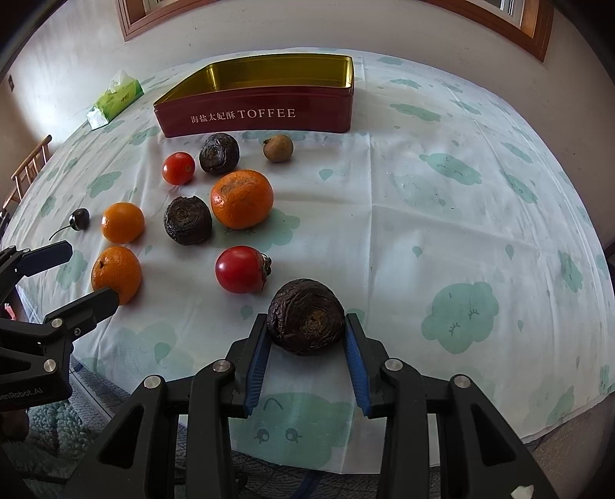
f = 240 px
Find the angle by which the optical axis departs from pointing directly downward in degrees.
31

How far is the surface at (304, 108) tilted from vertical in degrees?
2

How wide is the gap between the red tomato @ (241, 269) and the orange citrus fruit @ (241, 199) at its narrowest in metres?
0.021

